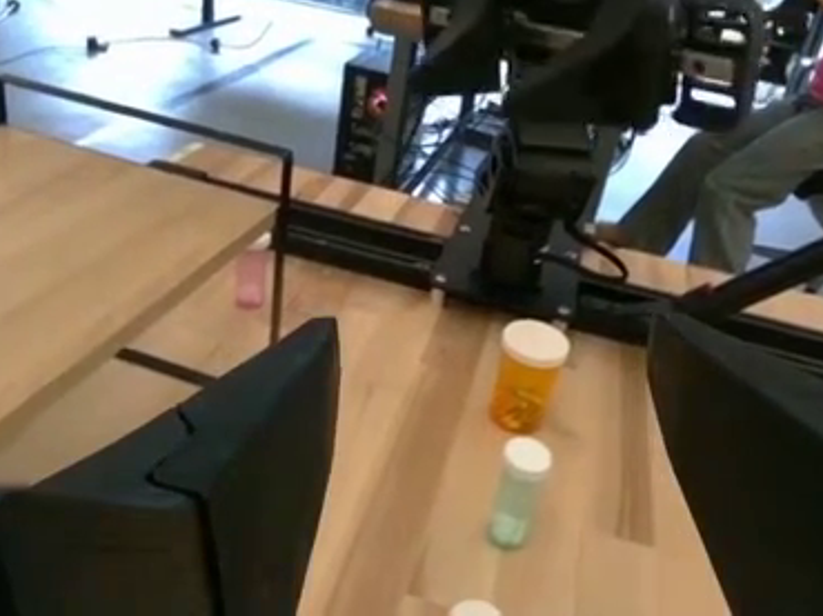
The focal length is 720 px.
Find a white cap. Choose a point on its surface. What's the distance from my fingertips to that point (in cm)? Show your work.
Where the fingertips would meet: pixel (494, 348), depth ≈ 11.0 cm
White cap: pixel (532, 339), depth ≈ 48.2 cm
Forward = object depth - fingertip depth = 48.2 - 11.0 = 37.2 cm
Right of the fingertips ≈ 6.0 cm
Down from the fingertips ≈ 5.9 cm
Total distance = √(forward² + right² + down²) = √(37.2² + 6.0² + 5.9²) = 38.1 cm
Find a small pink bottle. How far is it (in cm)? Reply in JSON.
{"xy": [250, 296], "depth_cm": 59.0}
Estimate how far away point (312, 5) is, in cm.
456.0
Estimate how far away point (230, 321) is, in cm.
55.4
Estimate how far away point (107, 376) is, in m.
0.480
